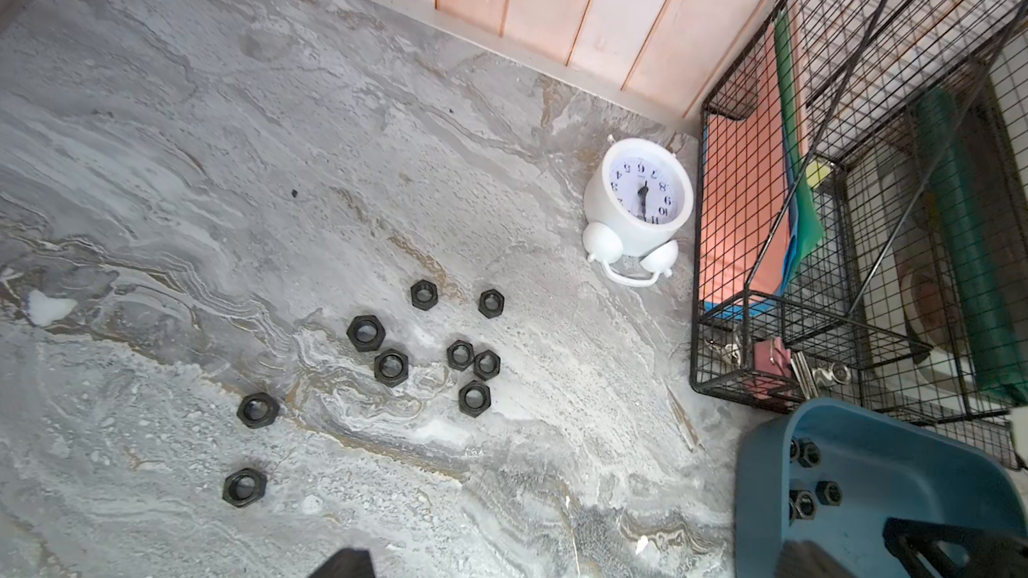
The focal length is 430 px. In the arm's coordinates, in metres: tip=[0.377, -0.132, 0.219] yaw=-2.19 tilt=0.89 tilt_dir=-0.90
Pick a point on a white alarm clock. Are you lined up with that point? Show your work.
White alarm clock: pixel (640, 190)
Where the gripper would land, going straight down: (472, 517)
Error right in the image ~ 0.115 m
Error up in the image ~ 0.237 m
Image right, in the arm's axes = (cos(yaw), sin(yaw)) = (cos(-2.19), sin(-2.19)) = (-0.580, -0.814)
Image up, in the arm's axes = (-sin(yaw), cos(yaw)) = (0.814, -0.580)
Move = error right * image right + error up * image up = 0.115 * (-0.580, -0.814) + 0.237 * (0.814, -0.580) = (0.126, -0.231) m
Target = tip + move = (0.377, -0.132) + (0.126, -0.231) = (0.503, -0.363) m
Length of the move = sqrt(0.126**2 + (-0.231)**2) = 0.263 m
Lined up (within 0.02 m)? 0.263 >= 0.02, so no
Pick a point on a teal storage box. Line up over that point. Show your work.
Teal storage box: pixel (908, 473)
Where the gripper would land, going straight down: (472, 517)
Error right in the image ~ 0.387 m
Error up in the image ~ 0.029 m
Image right, in the arm's axes = (cos(yaw), sin(yaw)) = (cos(-2.19), sin(-2.19)) = (-0.580, -0.814)
Image up, in the arm's axes = (-sin(yaw), cos(yaw)) = (0.814, -0.580)
Move = error right * image right + error up * image up = 0.387 * (-0.580, -0.814) + 0.029 * (0.814, -0.580) = (-0.201, -0.332) m
Target = tip + move = (0.377, -0.132) + (-0.201, -0.332) = (0.176, -0.464) m
Length of the move = sqrt((-0.201)**2 + (-0.332)**2) = 0.388 m
Lined up to begin with (within 0.02 m)? 0.388 >= 0.02, so no
